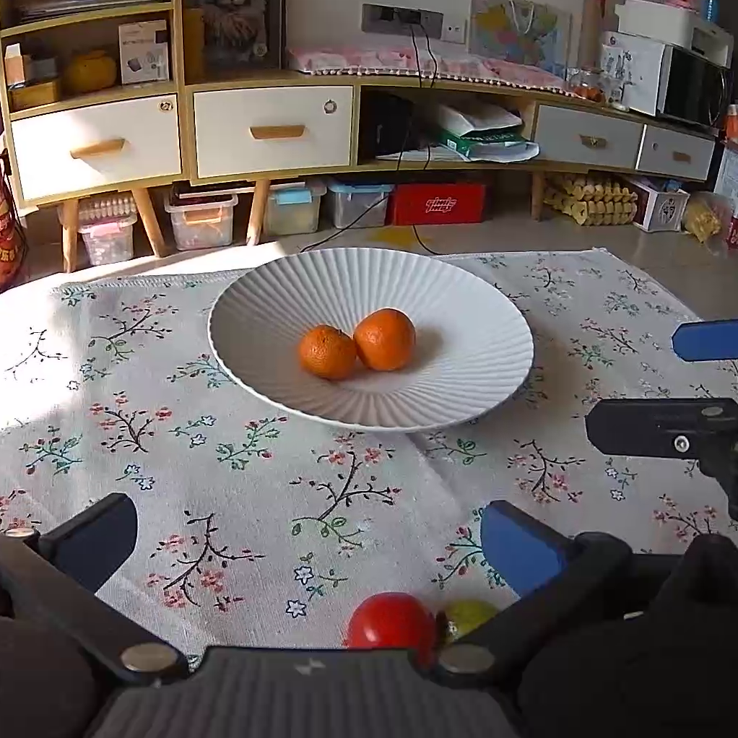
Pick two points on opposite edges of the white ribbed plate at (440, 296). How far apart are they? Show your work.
True size ≈ 20.4 cm
Opposite edges: (207, 334), (534, 347)
Size in the image = √((534 − 207)² + (347 − 334)²) = 327 px
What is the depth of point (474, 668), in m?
0.056
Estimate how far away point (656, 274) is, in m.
1.332
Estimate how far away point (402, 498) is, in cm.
27.7
